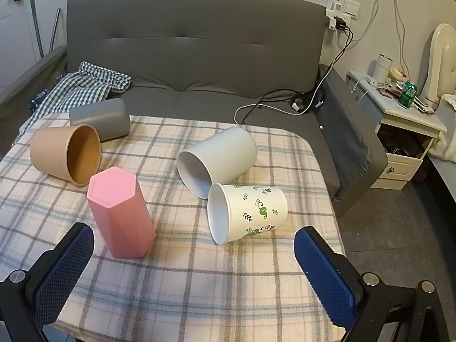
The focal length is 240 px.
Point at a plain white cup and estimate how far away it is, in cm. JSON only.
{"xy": [219, 159], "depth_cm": 30.4}
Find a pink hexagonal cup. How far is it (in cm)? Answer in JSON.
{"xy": [115, 199], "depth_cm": 20.7}
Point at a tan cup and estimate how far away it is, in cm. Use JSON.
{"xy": [63, 152], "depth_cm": 28.6}
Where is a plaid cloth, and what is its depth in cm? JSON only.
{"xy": [194, 305], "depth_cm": 22.0}
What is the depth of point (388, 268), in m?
0.684
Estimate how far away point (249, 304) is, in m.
0.221
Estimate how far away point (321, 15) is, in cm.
75.8
